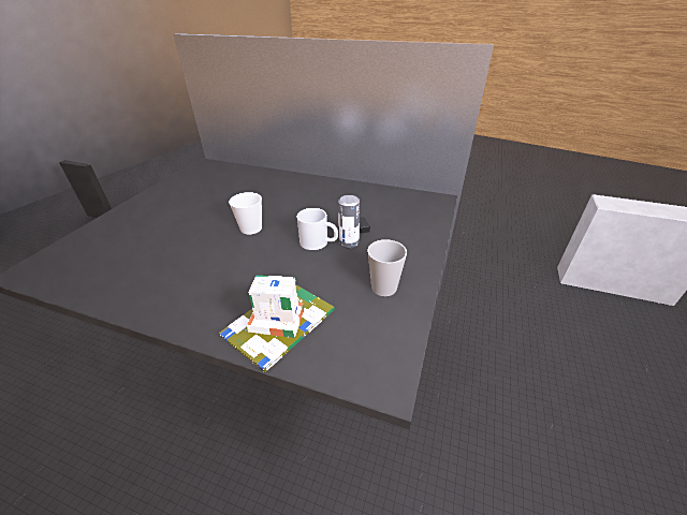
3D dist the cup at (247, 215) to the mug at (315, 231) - 197 mm.
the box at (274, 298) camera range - 649 mm.
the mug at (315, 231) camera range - 889 mm.
